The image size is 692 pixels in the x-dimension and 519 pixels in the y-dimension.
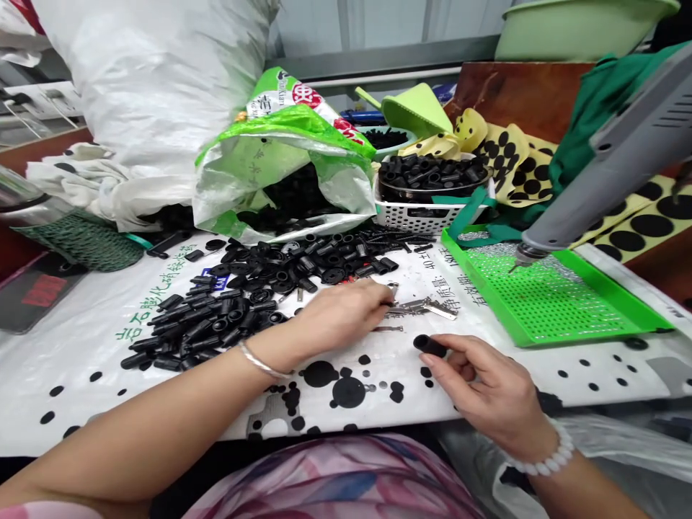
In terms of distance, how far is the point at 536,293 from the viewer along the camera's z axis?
30.1cm

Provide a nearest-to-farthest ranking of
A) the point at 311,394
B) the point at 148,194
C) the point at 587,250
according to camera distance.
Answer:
the point at 311,394
the point at 587,250
the point at 148,194

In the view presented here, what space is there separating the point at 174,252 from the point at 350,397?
46.6cm

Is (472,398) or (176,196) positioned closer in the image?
(472,398)

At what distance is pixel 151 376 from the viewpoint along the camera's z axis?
27.1cm

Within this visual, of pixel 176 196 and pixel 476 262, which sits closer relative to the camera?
pixel 476 262

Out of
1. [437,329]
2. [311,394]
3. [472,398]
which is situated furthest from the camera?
[437,329]

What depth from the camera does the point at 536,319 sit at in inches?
10.79

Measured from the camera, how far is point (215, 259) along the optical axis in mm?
433

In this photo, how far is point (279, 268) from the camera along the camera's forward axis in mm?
365

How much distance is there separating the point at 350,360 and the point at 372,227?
10.69 inches

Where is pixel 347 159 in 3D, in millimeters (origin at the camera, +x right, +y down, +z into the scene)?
(2, -186, 312)

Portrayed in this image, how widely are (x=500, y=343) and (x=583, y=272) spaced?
0.18 m

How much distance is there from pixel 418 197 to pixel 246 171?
30.6cm

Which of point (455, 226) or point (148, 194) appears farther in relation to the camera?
point (148, 194)

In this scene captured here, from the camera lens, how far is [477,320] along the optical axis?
0.29m

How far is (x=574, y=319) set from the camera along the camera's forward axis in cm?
27.2

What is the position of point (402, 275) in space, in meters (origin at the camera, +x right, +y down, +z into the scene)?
(0.089, 0.033, 0.356)

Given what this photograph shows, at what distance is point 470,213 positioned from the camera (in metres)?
0.33

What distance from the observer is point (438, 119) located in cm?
44.9

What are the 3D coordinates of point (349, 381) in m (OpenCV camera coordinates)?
(0.004, 0.174, 0.242)

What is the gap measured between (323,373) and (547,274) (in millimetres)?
350

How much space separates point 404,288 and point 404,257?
0.08 metres
